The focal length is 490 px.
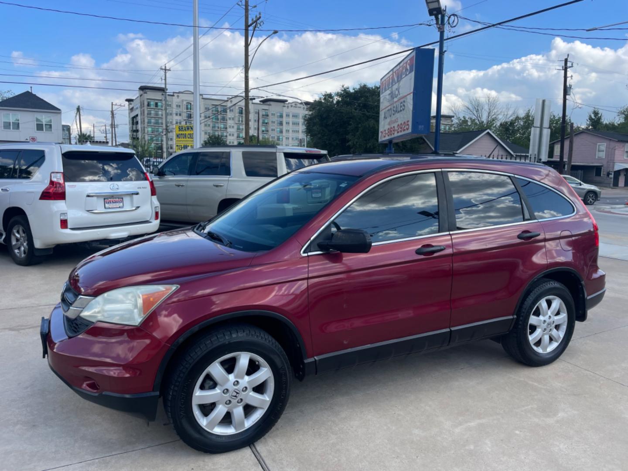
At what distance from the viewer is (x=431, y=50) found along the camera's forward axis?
12.4 meters

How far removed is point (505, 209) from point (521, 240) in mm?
277

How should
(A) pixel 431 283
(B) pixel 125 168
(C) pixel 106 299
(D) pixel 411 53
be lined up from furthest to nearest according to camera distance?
(D) pixel 411 53, (B) pixel 125 168, (A) pixel 431 283, (C) pixel 106 299

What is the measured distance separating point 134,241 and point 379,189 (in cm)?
187

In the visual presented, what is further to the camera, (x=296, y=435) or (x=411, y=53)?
(x=411, y=53)

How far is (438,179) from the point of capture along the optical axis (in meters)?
3.72

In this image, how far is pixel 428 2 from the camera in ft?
42.8

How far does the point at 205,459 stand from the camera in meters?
2.86

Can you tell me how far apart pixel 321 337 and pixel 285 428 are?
2.14 ft

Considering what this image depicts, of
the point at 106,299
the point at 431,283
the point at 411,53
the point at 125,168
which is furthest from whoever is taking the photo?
the point at 411,53

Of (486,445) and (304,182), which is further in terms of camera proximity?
(304,182)

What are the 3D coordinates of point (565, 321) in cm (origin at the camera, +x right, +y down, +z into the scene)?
(215, 73, 423)

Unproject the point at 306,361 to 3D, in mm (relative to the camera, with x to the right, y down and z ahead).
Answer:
(-45, 795, 3111)

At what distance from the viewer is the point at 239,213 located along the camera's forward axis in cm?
406

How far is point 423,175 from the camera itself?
369cm

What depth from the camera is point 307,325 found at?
10.0ft

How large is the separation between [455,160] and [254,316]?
2.04 m

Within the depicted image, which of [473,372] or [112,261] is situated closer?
[112,261]

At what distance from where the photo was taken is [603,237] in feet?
40.1

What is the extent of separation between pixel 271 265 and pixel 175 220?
24.7ft

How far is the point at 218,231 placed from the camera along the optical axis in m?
3.79

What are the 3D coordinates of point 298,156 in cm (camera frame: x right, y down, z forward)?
(-29, -145, 912)

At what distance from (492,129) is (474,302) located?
70108 mm
